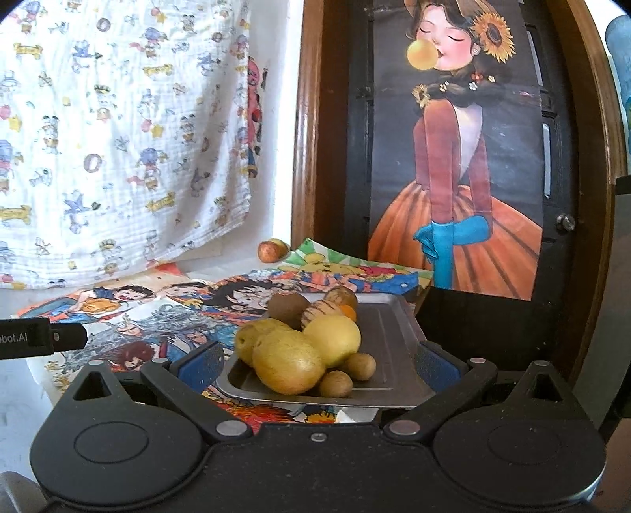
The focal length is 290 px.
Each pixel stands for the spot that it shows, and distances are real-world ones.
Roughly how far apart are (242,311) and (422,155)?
760mm

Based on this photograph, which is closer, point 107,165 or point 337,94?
point 107,165

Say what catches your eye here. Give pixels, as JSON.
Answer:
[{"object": "black bar", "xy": [38, 338]}]

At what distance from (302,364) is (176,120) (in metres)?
0.540

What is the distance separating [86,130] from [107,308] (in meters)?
0.305

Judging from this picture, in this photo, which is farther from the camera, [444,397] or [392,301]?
[392,301]

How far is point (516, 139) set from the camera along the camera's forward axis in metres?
0.711

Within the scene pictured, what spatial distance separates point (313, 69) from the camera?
0.743 m

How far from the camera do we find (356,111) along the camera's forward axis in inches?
36.55

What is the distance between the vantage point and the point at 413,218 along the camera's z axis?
0.920m

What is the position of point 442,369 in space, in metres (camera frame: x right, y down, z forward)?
(0.045, 0.035, 0.097)

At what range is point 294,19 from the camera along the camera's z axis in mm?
731

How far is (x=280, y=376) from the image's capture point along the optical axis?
21.3cm

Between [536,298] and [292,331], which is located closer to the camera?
[292,331]

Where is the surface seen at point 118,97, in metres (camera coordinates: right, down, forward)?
(-0.363, -0.317, 0.372)

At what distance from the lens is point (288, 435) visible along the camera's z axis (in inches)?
2.14

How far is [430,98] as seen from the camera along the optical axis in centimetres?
80.5

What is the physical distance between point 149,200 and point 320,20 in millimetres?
781
